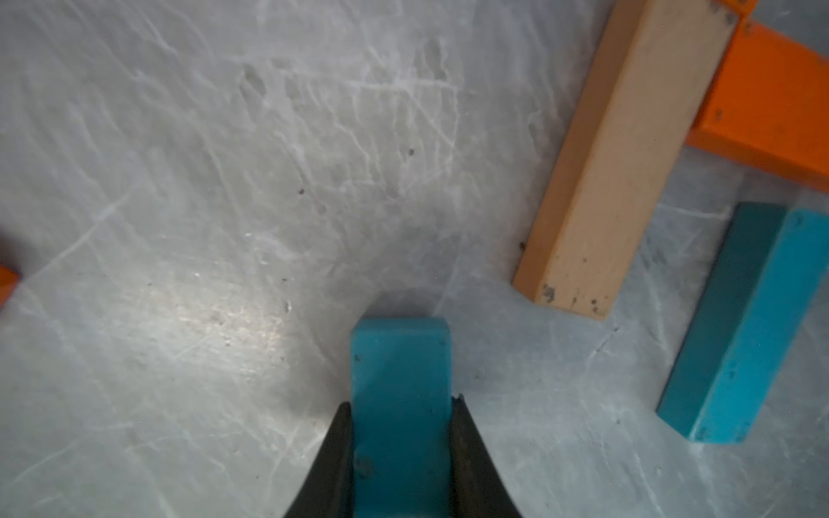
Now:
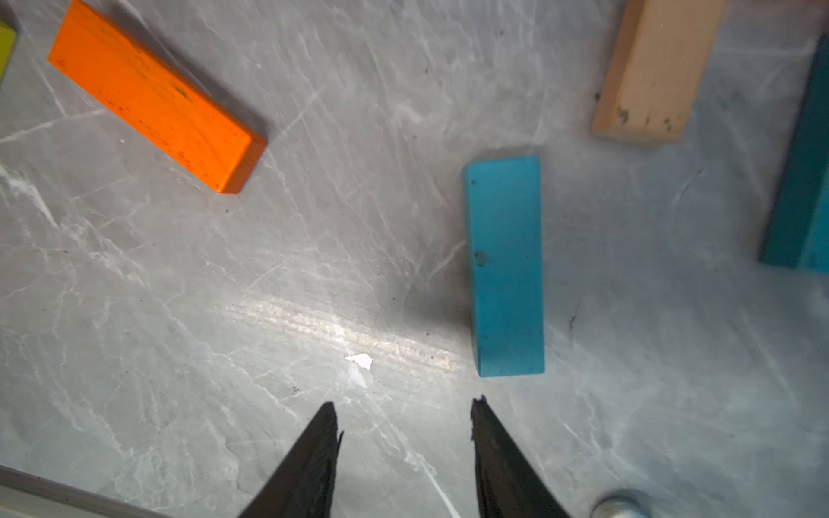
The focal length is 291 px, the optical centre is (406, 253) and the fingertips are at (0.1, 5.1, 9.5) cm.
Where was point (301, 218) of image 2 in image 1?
[99, 385]
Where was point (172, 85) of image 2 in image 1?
out of view
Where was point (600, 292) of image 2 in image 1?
[508, 450]
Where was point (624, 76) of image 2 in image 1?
[555, 249]
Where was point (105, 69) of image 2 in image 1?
out of view
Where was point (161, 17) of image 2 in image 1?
out of view
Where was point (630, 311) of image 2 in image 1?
[536, 465]
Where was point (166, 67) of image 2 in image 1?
out of view
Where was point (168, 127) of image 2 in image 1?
out of view
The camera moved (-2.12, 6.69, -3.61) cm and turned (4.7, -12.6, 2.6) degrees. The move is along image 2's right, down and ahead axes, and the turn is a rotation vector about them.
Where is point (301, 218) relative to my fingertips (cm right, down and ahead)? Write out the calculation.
Same point in image 1: (99, 385)
Lens distortion: small
With the camera's turn undone = (99, 385) rotated by (-4.7, 12.6, -2.6) degrees = (207, 400)
Disparity in y = 400 - 218 = 182 px
Pixels from centre = 400 - 253 = 147 px
Depth = (focal length * move down - pixels from centre * move ahead) / disparity = (291 * 6.69 - 147 * (-3.61)) / 182 = (1946.79 - (-530.67)) / 182 = 2477.46 / 182 = 13.6 cm
Right of the camera = (x - centre x) * depth / focal length = (301 - 406) * 13.6 / 291 = -4.9 cm
Down from the camera = (y - centre y) * depth / focal length = (218 - 253) * 13.6 / 291 = -1.6 cm
Offset = (right, down, depth) - fingertips = (-4.9, -1.6, 13.6) - (0.1, 5.1, 9.5) = (-5.0, -6.7, 4.1) cm
Between the fingers? no
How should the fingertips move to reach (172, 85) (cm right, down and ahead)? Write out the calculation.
Same point in image 1: out of view, so can't triangulate
Depth by eye ≈ 12.2 cm
Right of the camera ≈ -9.8 cm
Down from the camera ≈ -6.6 cm
Offset = (right, down, depth) - fingertips = (-9.8, -6.6, 12.2) - (0.1, 5.1, 9.5) = (-9.9, -11.7, 2.7) cm
Between the fingers? no
